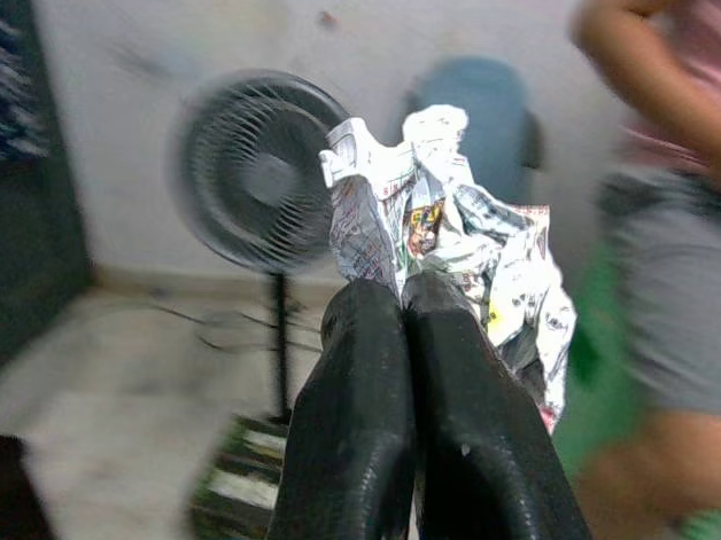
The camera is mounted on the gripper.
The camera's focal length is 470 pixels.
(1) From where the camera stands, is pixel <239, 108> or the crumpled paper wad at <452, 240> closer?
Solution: the crumpled paper wad at <452, 240>
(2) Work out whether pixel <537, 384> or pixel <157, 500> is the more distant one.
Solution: pixel <157, 500>
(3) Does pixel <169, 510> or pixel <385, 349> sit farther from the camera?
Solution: pixel <169, 510>
